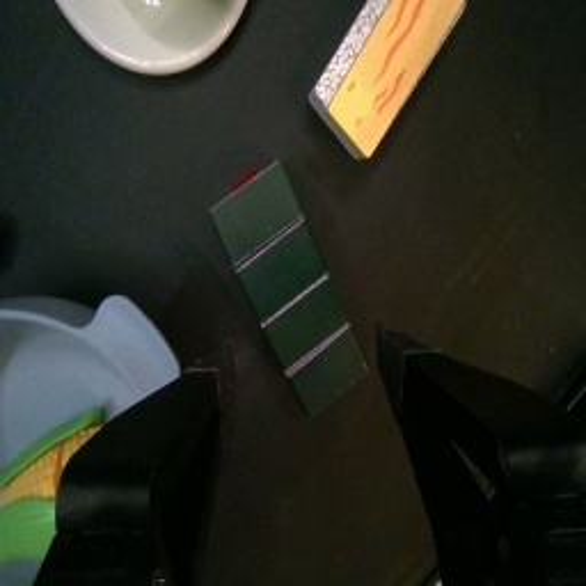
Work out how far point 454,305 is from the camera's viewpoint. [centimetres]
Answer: 21.3 centimeters.
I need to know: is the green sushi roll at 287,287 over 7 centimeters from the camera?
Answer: Yes.
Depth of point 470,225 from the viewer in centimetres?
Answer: 20.6 centimeters.
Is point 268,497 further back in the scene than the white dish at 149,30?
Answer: Yes.
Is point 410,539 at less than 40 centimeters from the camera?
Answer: Yes.
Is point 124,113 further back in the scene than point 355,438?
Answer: No.
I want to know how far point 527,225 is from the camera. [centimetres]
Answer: 21.0 centimeters.
